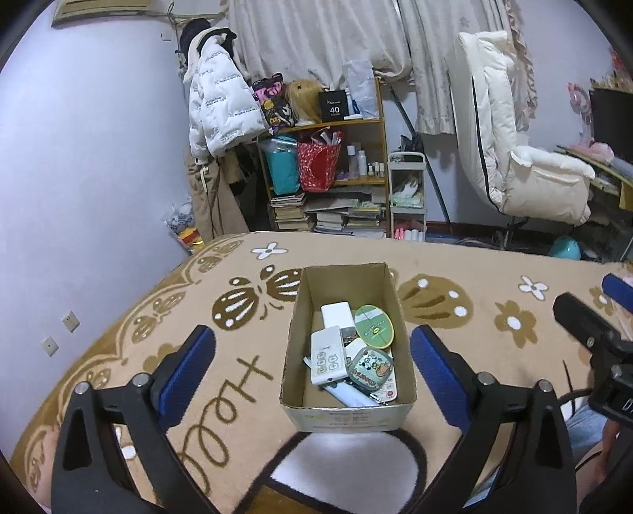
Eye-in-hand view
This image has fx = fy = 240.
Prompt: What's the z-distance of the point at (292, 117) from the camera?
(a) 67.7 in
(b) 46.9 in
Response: (b) 46.9 in

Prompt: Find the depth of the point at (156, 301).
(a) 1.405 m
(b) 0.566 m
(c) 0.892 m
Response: (b) 0.566 m

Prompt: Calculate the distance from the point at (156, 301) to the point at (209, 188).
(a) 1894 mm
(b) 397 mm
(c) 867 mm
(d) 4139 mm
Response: (c) 867 mm

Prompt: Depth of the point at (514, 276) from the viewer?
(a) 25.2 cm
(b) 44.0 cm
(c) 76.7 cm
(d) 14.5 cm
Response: (b) 44.0 cm

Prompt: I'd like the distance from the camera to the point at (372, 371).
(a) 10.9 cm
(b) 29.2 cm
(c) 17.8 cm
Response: (b) 29.2 cm

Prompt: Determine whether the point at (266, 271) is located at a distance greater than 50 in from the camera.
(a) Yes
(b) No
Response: (b) No

